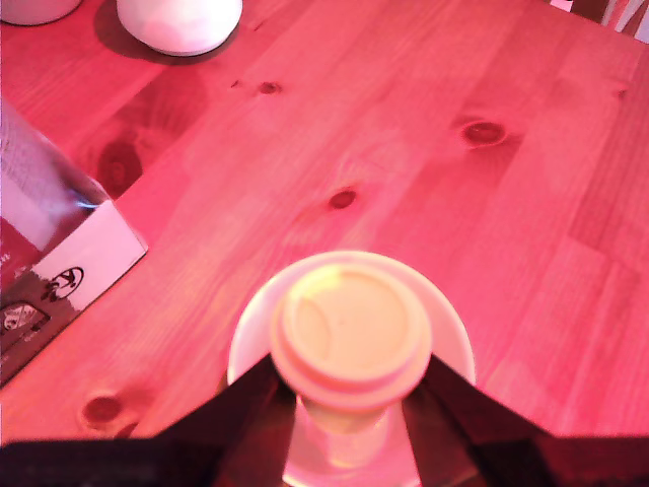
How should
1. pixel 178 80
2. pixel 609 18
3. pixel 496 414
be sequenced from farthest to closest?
pixel 609 18, pixel 178 80, pixel 496 414

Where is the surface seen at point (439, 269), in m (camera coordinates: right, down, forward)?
(0.063, 0.012, 0.256)

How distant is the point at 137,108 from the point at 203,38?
0.064 metres

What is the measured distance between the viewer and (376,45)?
1.101 feet

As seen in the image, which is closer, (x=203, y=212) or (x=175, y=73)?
(x=203, y=212)

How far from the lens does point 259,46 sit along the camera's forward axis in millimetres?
329

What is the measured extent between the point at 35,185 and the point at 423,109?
23.1cm

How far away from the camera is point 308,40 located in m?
0.334

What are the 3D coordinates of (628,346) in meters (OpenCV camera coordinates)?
(0.157, 0.052, 0.240)

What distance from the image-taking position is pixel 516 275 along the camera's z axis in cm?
25.6

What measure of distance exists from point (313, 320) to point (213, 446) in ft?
0.117

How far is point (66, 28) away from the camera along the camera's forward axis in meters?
0.328

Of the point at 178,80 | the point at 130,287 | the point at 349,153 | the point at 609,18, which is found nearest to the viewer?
the point at 130,287

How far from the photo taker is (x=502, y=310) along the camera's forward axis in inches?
9.68

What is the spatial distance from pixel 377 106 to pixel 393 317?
0.237m

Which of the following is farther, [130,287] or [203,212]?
[203,212]

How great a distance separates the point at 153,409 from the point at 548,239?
0.230 m

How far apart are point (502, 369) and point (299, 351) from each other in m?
0.173

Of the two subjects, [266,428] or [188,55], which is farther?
[188,55]

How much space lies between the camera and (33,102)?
29.6 cm

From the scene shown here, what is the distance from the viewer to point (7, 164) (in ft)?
0.533

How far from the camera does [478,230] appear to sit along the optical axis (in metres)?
0.268

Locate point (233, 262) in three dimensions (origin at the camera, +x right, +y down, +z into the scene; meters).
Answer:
(-0.052, 0.008, 0.252)
